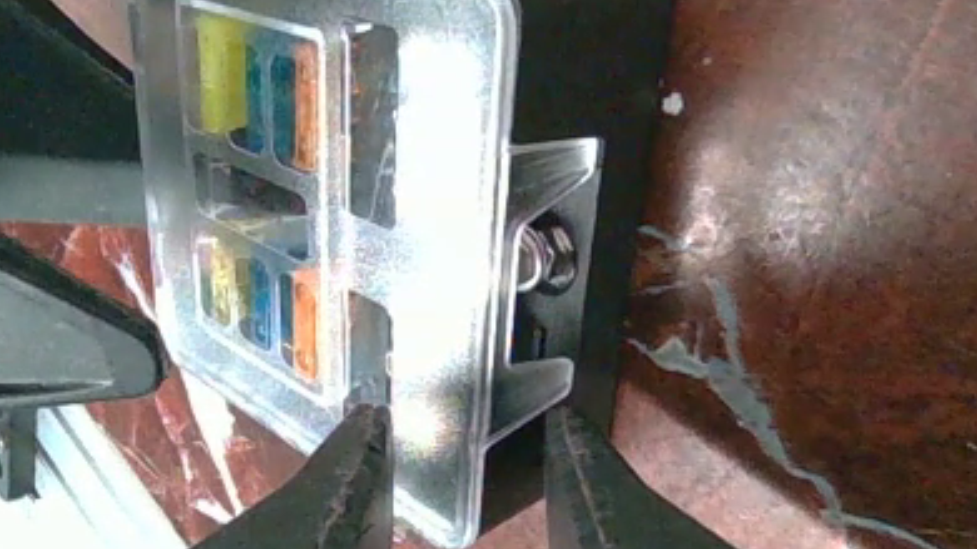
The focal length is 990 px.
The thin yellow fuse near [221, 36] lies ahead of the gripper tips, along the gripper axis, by 0.048 m.
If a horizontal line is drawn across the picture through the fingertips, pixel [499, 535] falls below it.
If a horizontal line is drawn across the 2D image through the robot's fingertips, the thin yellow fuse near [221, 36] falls above it.
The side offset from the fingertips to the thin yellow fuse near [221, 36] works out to 0.035 m to the left.
